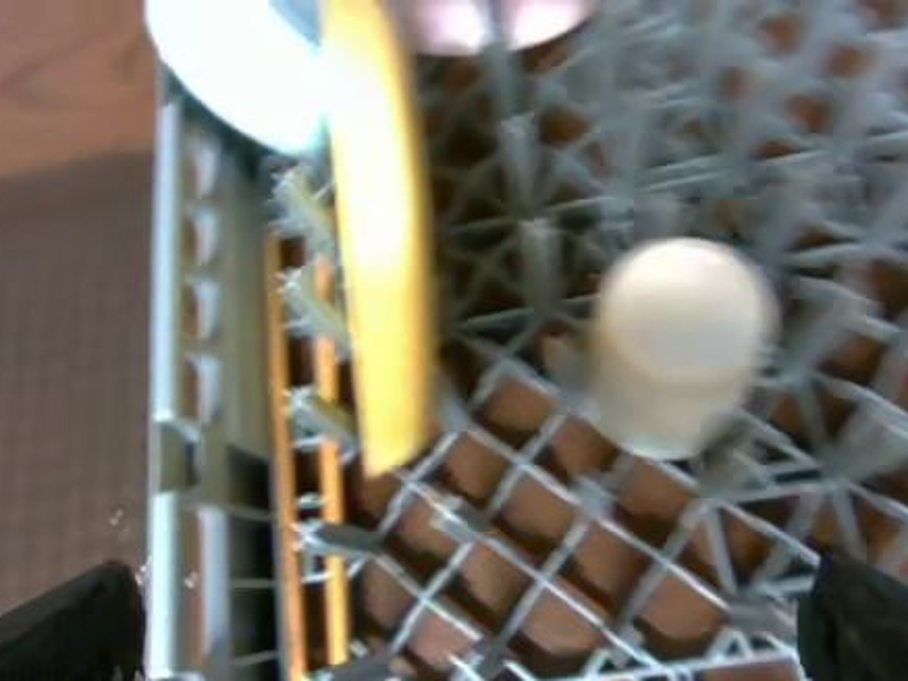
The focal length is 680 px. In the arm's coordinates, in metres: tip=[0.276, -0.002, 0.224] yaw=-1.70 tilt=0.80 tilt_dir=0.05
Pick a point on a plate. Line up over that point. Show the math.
Plate: at (242, 63)
Going straight down, the gripper lands at: (552, 618)
Offset right in the image ~ -0.124 m
Offset up in the image ~ 0.232 m
Image right, in the arm's axes = (cos(yaw), sin(yaw)) = (cos(-1.70), sin(-1.70)) = (-0.129, -0.992)
Image up, in the arm's axes = (-sin(yaw), cos(yaw)) = (0.992, -0.129)
Move = offset right * image right + offset up * image up = -0.124 * (-0.129, -0.992) + 0.232 * (0.992, -0.129) = (0.246, 0.093) m
Goal = tip + move = (0.276, -0.002) + (0.246, 0.093) = (0.522, 0.091) m
Length of the move = sqrt(0.246**2 + 0.093**2) = 0.263 m
Already lined up (within 0.02 m)? 0.263 >= 0.02, so no
